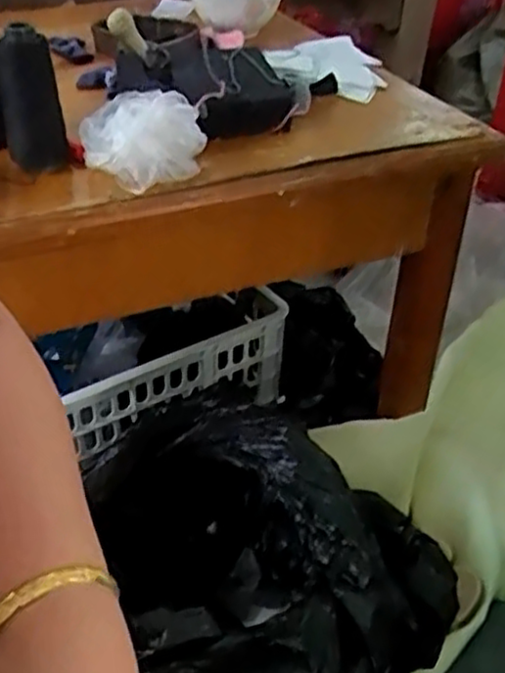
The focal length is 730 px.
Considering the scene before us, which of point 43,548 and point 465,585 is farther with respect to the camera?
point 465,585

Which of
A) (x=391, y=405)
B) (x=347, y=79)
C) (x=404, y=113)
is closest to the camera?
(x=404, y=113)

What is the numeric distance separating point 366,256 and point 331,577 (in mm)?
302

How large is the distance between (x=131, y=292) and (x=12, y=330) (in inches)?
9.98

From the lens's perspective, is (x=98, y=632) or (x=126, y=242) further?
(x=126, y=242)

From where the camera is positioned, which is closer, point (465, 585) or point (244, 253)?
point (244, 253)

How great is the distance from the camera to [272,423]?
72.4 cm

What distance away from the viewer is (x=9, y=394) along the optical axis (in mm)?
343

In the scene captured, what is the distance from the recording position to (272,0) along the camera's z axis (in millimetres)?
941

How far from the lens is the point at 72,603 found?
281mm

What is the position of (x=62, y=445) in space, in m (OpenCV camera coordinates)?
(-0.090, 0.052, 0.340)

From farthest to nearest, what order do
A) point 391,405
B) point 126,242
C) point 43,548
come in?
point 391,405
point 126,242
point 43,548

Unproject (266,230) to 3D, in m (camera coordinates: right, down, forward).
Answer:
(0.011, -0.091, 0.638)

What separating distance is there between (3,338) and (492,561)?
869mm

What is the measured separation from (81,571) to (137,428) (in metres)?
0.592

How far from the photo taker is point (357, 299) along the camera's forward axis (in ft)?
4.314

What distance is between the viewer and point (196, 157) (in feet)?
2.013

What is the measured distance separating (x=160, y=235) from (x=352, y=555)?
33.9 cm

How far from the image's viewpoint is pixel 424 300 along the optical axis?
0.798 m

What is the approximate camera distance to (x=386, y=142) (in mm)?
673

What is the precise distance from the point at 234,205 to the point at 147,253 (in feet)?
0.272

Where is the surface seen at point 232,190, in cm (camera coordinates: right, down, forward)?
(-1.7, -11.9, 60.4)

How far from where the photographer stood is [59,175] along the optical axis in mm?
610
